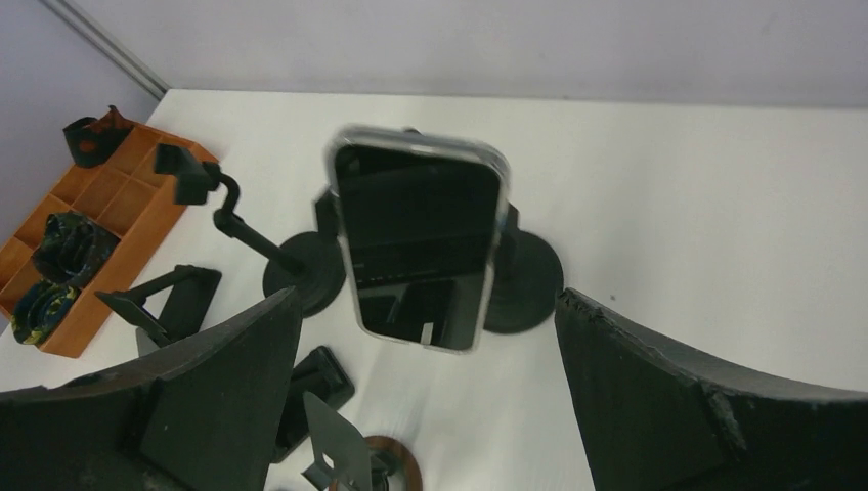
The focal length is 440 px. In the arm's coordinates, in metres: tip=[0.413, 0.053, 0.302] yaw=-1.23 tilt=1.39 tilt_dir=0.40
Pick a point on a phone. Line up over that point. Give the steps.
Phone: at (420, 184)
Spot straight below the gripper: (530, 414)
Error right in the image: about -0.005 m
Error up in the image: about 0.052 m
Image right, in the arm's axes = (cos(yaw), sin(yaw)) = (cos(-1.23), sin(-1.23)) = (0.334, -0.942)
Image up, in the arm's axes = (-sin(yaw), cos(yaw)) = (0.942, 0.334)
Move = error right * image right + error up * image up = -0.005 * (0.334, -0.942) + 0.052 * (0.942, 0.334) = (0.047, 0.022) m
New position = tip + move = (0.413, 0.053) + (0.047, 0.022) = (0.460, 0.075) m
Length of the move = sqrt(0.047^2 + 0.022^2) = 0.052 m
Lined up already (within 0.02 m)? 0.052 >= 0.02, so no
